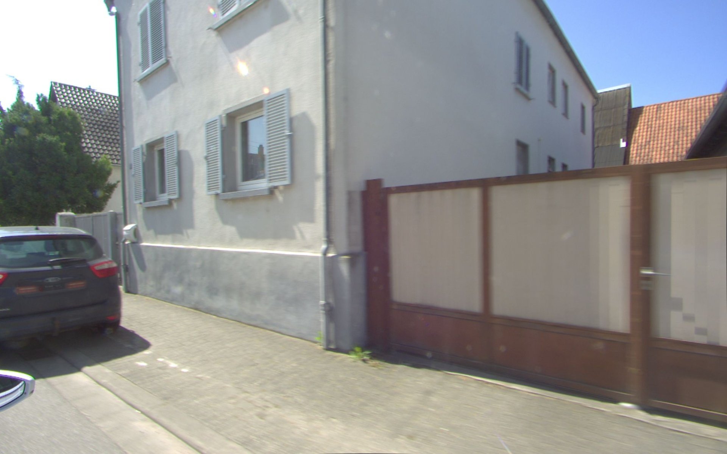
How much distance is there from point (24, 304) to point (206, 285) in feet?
7.66

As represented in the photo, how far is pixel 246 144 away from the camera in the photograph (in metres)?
6.21

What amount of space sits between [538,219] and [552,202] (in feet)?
0.60

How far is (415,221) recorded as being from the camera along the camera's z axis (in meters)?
4.06

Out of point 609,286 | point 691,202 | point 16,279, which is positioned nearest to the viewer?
point 691,202

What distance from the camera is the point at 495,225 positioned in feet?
11.6

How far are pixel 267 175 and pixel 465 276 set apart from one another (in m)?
3.54

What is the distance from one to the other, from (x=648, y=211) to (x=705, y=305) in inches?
28.9

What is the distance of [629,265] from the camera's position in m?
2.91

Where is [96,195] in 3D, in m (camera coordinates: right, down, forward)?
(-11.89, -1.66, 16.55)

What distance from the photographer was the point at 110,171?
1688 cm

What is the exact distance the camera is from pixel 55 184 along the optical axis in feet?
47.2

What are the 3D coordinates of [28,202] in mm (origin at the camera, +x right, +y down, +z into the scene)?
(-12912, -1177, 14317)

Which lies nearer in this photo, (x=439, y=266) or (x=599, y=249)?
(x=599, y=249)

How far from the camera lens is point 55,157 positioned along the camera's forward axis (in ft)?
47.8

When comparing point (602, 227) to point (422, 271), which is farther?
point (422, 271)

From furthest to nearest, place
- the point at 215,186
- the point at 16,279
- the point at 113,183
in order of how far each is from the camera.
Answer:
1. the point at 113,183
2. the point at 215,186
3. the point at 16,279

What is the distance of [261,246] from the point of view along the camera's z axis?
541 centimetres

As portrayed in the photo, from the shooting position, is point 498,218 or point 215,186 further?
point 215,186

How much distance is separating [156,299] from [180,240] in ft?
5.19

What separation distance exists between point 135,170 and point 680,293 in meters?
9.34

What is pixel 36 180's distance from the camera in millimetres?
14489

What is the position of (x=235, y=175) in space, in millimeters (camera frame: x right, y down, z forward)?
(-2055, -893, 5948)
